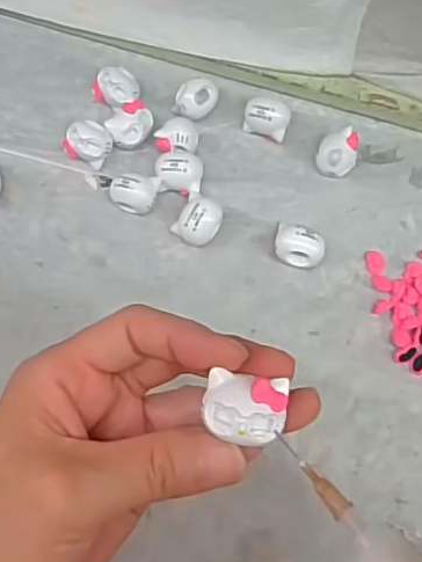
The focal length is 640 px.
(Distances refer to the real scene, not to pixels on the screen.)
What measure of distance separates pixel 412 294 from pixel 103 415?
0.632 feet

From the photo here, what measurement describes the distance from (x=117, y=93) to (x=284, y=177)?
10.5 centimetres

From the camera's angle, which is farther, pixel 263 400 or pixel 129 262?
pixel 129 262

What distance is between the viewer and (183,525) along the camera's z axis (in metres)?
0.309

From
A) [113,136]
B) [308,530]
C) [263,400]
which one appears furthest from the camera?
[113,136]

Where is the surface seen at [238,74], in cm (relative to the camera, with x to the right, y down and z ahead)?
(1.6, -12.1, 37.5)

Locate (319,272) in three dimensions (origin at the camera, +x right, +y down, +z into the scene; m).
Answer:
(0.058, -0.005, 0.352)

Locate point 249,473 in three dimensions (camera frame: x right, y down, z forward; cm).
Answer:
(1.8, 9.3, 31.8)

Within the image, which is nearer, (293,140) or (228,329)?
(228,329)

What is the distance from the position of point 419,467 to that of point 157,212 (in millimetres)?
186

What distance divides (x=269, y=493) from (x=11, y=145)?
0.762 ft

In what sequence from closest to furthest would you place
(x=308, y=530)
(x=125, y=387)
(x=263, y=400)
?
(x=263, y=400) < (x=125, y=387) < (x=308, y=530)

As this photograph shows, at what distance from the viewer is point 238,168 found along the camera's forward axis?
36.6 cm

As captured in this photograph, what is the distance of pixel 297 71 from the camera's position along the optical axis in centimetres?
36.4

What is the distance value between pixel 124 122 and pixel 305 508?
0.717ft

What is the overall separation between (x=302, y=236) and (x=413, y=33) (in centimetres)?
14.6

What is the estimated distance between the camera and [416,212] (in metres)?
0.368

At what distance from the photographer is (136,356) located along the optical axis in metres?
0.219

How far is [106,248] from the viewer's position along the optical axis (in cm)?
34.6

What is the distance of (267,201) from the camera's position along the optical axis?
359 millimetres

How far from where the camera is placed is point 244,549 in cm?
30.9

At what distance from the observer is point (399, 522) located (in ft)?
1.048

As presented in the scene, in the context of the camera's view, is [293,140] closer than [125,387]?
No
